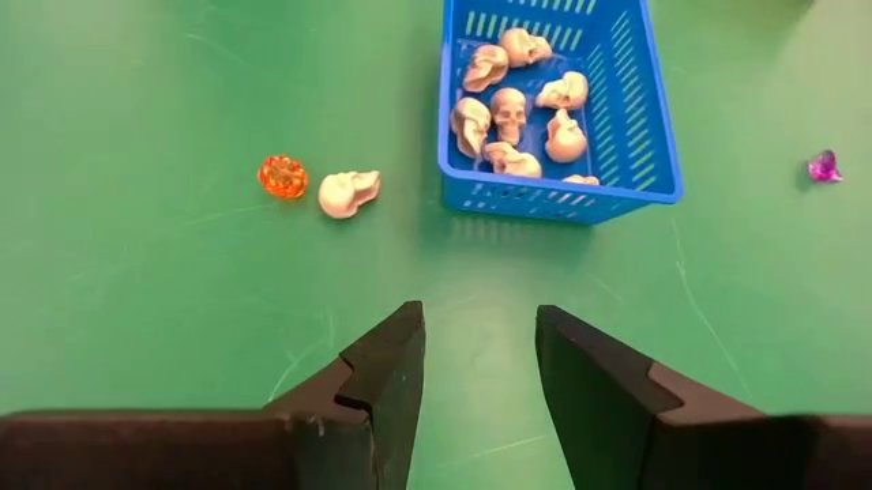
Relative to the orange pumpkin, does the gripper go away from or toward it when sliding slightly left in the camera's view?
Toward.
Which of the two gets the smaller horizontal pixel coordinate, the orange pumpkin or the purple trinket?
The orange pumpkin.
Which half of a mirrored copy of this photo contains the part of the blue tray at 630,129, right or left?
Left.
